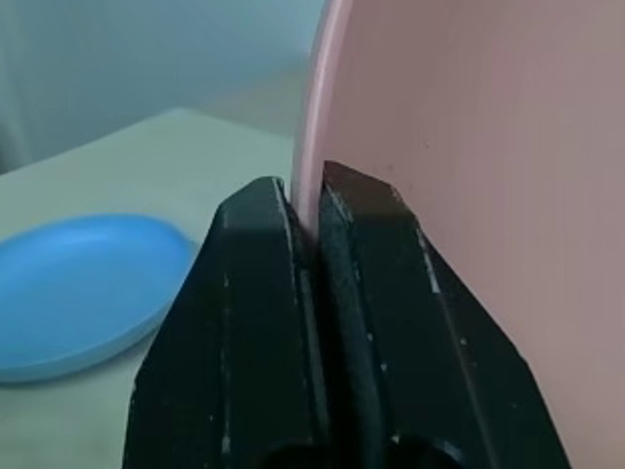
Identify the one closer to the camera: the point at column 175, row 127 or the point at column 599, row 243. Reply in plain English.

The point at column 599, row 243 is nearer the lens.

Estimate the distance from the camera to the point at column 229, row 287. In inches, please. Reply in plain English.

Looks like 2.8 inches.

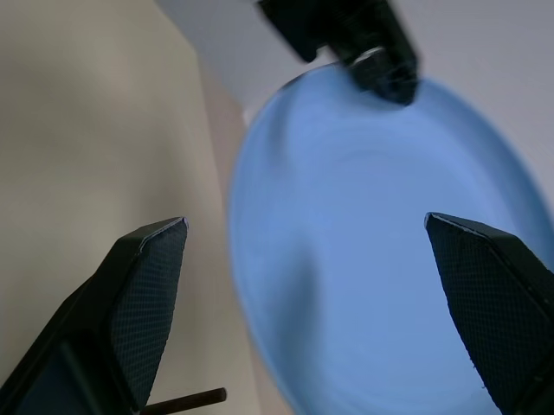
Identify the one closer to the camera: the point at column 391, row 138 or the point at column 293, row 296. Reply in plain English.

The point at column 293, row 296 is nearer the lens.

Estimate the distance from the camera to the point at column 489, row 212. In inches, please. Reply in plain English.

Looks like 7.7 inches.

